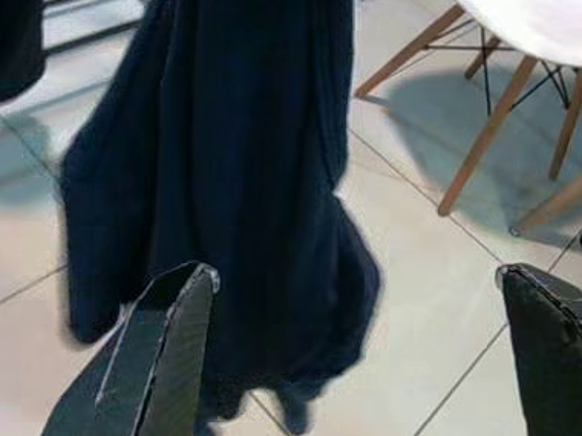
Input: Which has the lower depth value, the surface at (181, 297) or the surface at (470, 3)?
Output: the surface at (181, 297)
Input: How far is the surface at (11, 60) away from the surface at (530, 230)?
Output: 101.1 cm
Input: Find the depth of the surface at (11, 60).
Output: 77.7 cm
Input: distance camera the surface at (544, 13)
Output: 96.0 cm
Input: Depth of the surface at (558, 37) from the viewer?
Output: 91.0 cm
